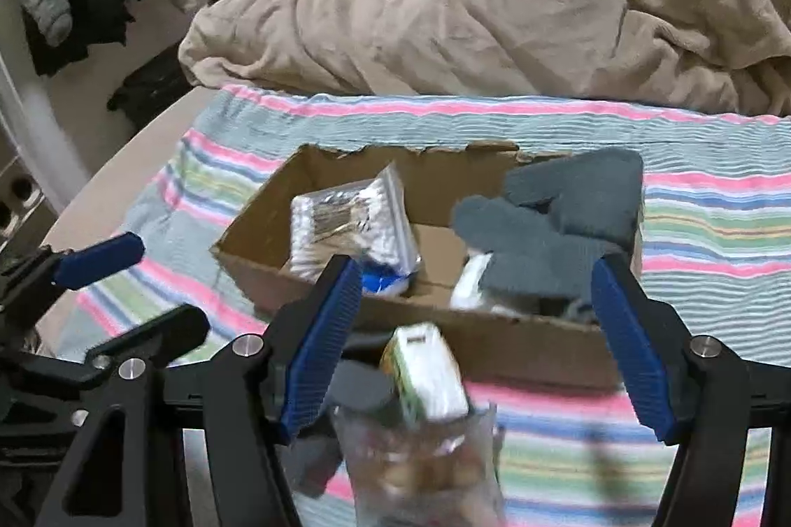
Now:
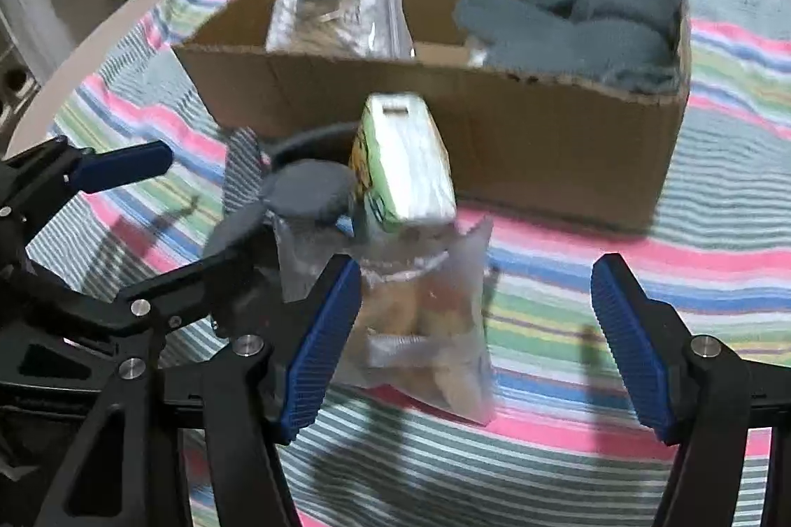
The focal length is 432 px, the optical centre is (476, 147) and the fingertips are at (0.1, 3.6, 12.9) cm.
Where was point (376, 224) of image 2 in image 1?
[411, 418]
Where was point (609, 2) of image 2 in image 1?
[577, 222]
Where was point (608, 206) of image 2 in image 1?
[584, 379]
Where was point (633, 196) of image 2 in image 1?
[601, 373]
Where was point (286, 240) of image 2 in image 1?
[341, 422]
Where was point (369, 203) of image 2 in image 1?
[404, 403]
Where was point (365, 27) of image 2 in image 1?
[376, 232]
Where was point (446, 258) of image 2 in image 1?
[464, 439]
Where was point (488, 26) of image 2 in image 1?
[479, 237]
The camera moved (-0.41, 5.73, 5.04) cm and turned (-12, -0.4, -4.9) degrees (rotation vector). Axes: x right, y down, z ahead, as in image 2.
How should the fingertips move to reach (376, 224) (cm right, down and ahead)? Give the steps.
Same point in image 1: (411, 418)
Lens distortion: too large to triangulate
Depth by eye ≈ 13.6 cm
Right of the camera = (x - centre x) * depth / focal length = (376 - 476) * 13.6 / 432 = -3.1 cm
Down from the camera = (y - centre y) * depth / focal length = (224 - 147) * 13.6 / 432 = 2.4 cm
From the fingertips = (right, down, depth) - fingertips = (-3.1, 2.4, 13.6) - (0.1, 3.6, 12.9) = (-3.2, -1.2, 0.7) cm
Between the fingers? maybe
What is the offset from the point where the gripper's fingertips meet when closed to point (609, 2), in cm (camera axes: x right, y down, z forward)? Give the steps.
Same point in image 1: (577, 222)
Lens distortion: too large to triangulate
Depth by eye ≈ 16.9 cm
Right of the camera ≈ 5.6 cm
Down from the camera ≈ -6.1 cm
From the fingertips = (right, down, depth) - fingertips = (5.6, -6.1, 16.9) - (0.1, 3.6, 12.9) = (5.5, -9.7, 4.0) cm
Between the fingers? no
